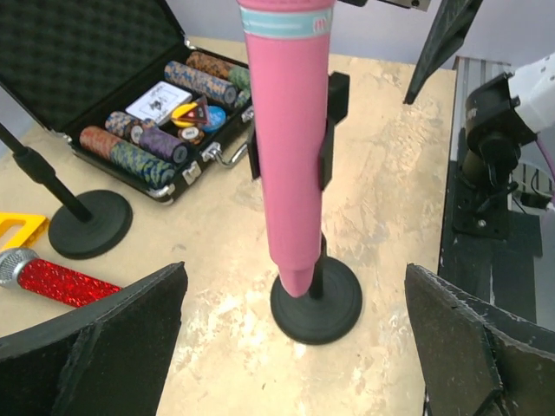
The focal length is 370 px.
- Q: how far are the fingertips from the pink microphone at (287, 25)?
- I estimate 3.7 in.
